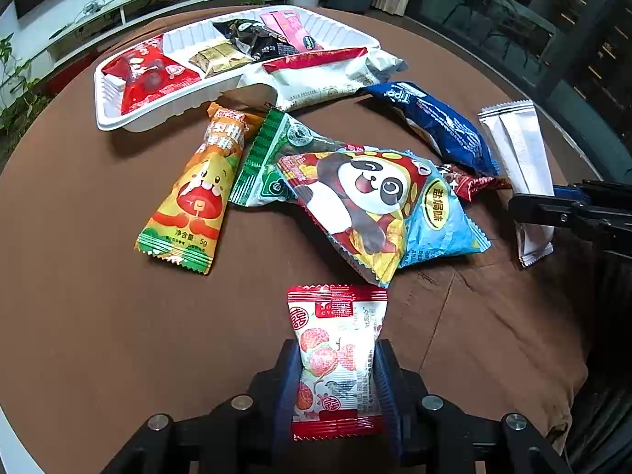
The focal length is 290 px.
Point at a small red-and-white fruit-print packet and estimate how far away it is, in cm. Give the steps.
Location: (336, 327)
Edges: (336, 284), (342, 418)
Size in pixels = √((342 − 336)² + (418 − 284)²) = 134 px
Actual size ≈ 6.2 cm
Distance from the camera = focal length × actual size / size in pixels = 290 × 6.2 / 134 = 13.4 cm
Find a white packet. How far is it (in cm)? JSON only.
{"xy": [520, 143], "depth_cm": 15.8}
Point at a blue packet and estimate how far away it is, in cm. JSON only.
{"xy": [442, 125], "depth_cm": 19.5}
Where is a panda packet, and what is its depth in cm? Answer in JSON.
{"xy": [382, 198], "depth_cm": 14.4}
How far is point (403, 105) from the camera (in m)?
0.207
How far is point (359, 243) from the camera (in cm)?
13.3
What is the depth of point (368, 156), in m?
0.153
